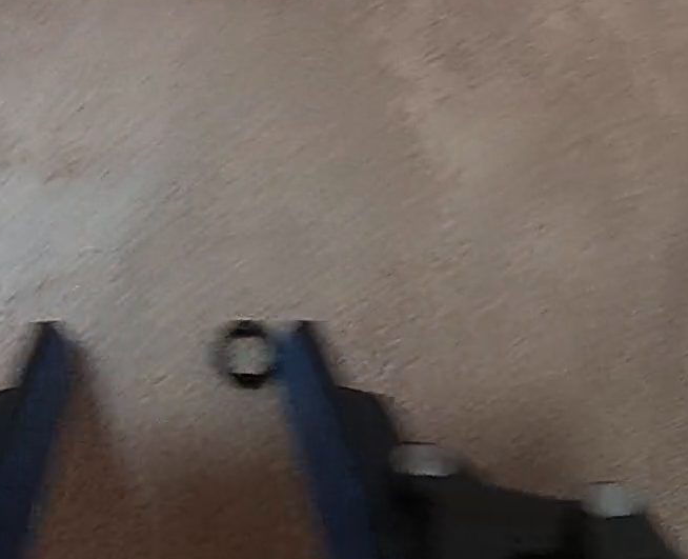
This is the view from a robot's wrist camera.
(1) Of the two, point 346,530 and point 311,306, which one is farther back? Reply in plain English.
Solution: Given point 346,530 and point 311,306, the farther one from the lens is point 311,306.
(2) Give the depth of point 450,298 relative to the camera. Give it in meters. Reply in plain English.
Solution: From the look of it, point 450,298 is 0.14 m from the camera.
(3) Report the depth value at point 168,139. Give it in meters. Reply in plain English.
Solution: In this image, the depth of point 168,139 is roughly 0.13 m.
